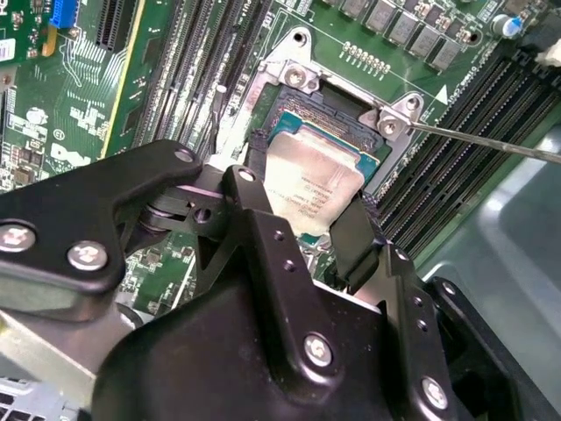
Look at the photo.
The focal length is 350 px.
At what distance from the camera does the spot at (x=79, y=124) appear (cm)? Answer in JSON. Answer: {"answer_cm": 16.1}
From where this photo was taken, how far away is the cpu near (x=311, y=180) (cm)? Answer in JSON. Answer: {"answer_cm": 14.6}
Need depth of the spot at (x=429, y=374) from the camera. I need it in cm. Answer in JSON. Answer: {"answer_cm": 7.1}
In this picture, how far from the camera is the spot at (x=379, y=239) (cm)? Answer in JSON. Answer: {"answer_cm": 12.7}
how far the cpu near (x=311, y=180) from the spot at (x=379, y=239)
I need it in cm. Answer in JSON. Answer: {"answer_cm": 3.8}
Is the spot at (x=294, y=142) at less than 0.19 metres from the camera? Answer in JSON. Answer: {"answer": true}
